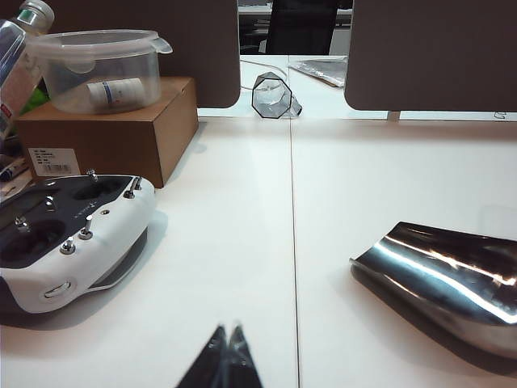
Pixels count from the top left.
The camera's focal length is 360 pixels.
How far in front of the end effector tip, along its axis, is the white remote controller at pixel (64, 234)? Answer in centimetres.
Around 8.2 cm forward.

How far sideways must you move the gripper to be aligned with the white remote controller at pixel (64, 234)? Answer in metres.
From here, 0.143 m to the left.

